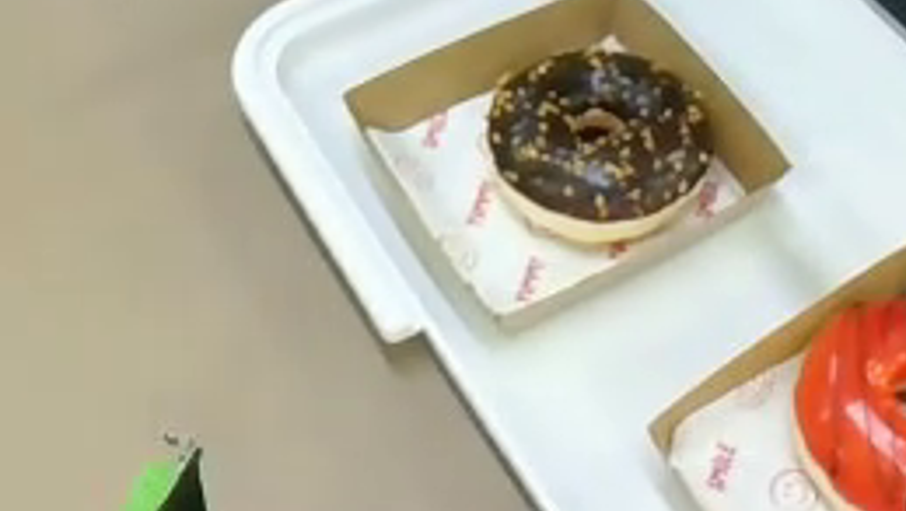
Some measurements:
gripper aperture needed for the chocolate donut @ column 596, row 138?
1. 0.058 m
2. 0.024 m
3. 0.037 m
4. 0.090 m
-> 4. 0.090 m
